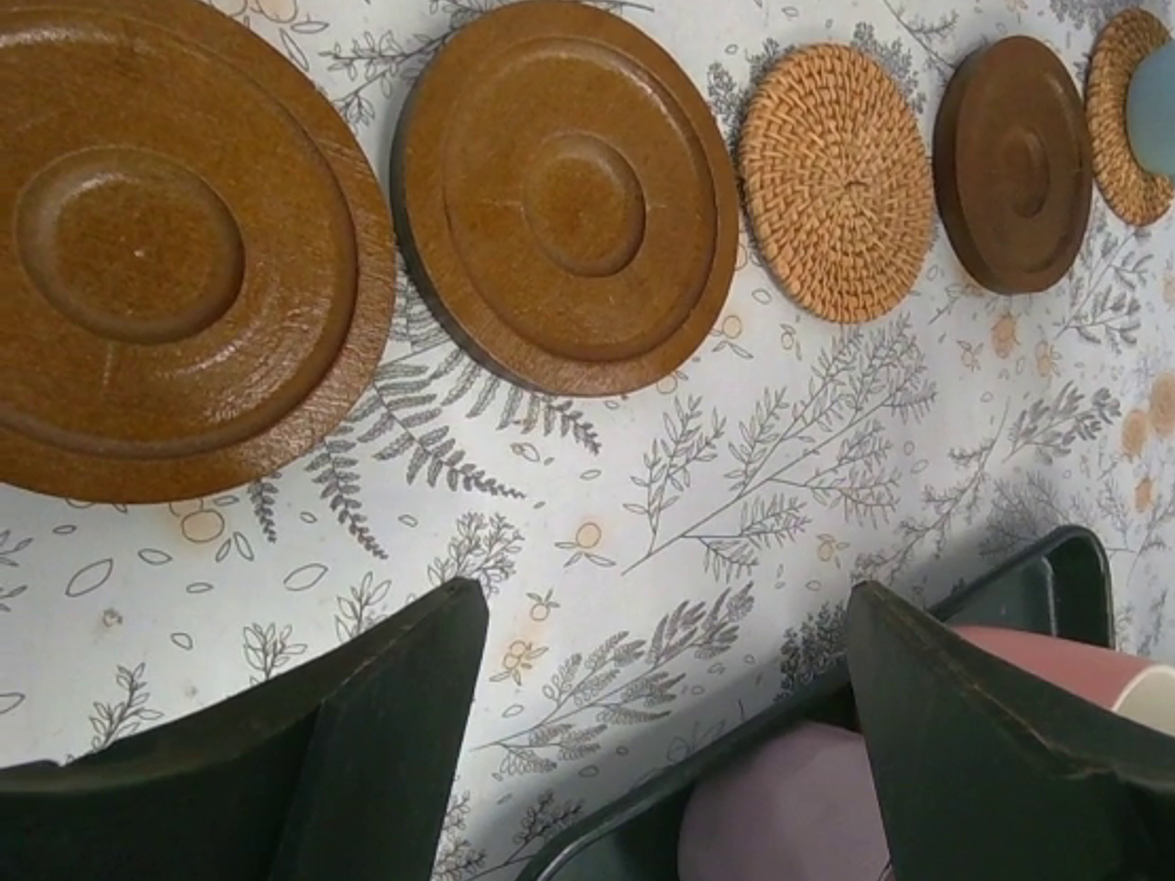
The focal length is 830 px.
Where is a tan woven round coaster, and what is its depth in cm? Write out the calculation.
Position in the image: (835, 170)
Edge pixels: (810, 46), (865, 320)
Size in pixels = √((865 − 810)² + (320 − 46)²) = 279 px
Real size ≈ 9.8 cm
Depth = focal length × real size / size in pixels = 830 × 9.8 / 279 = 29.2 cm
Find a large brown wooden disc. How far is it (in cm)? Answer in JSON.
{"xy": [566, 198], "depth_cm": 23.5}
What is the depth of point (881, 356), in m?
0.33
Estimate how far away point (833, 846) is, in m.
0.24
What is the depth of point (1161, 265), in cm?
46.7
